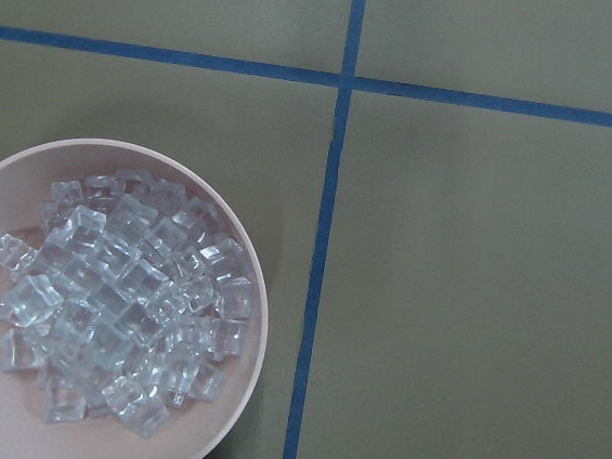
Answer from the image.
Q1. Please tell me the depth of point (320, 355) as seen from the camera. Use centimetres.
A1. 38

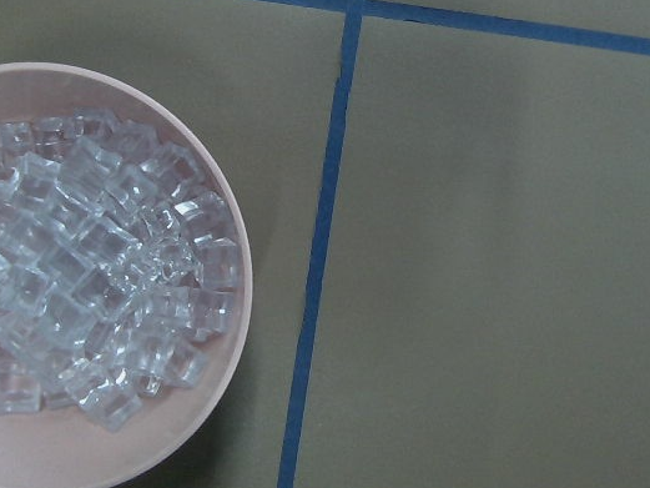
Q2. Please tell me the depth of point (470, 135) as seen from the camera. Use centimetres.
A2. 36

